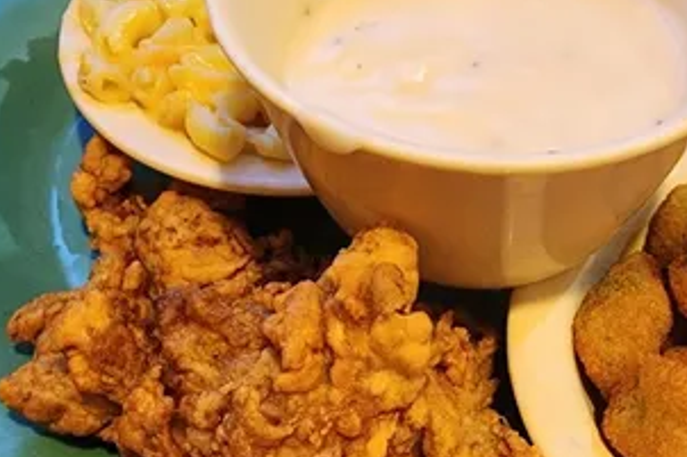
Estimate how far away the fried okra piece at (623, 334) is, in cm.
26.0
